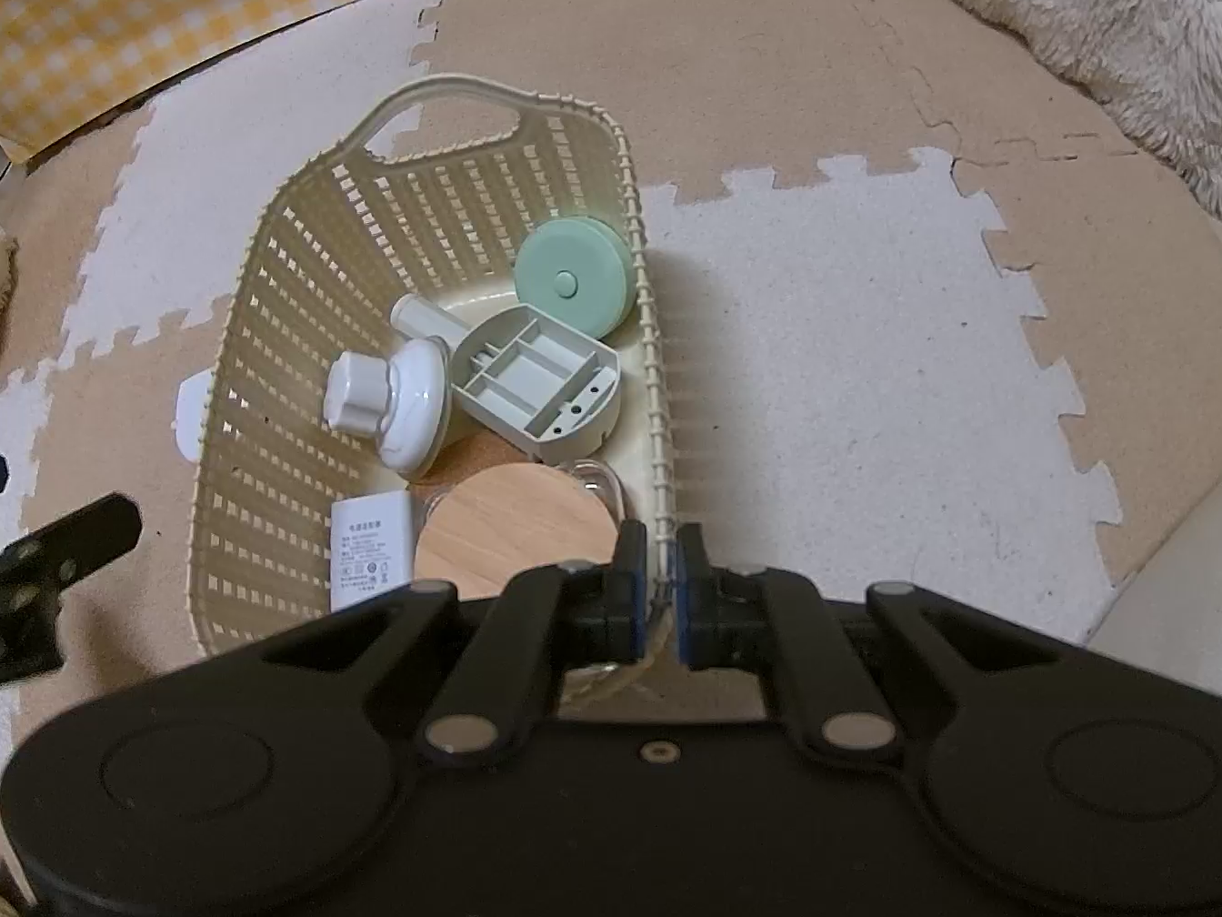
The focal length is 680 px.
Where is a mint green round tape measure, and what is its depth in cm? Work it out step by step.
Location: (572, 267)
Edge pixels: (555, 317), (602, 222)
Size in the image = sqrt((602 - 555)^2 + (317 - 222)^2) = 106 px
Physical size: about 4.1 cm
Distance = focal length * physical size / size in the image = 680 * 4.1 / 106 = 26.3 cm
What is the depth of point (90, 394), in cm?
30.3
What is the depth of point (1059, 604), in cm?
20.8
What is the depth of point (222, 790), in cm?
3.8
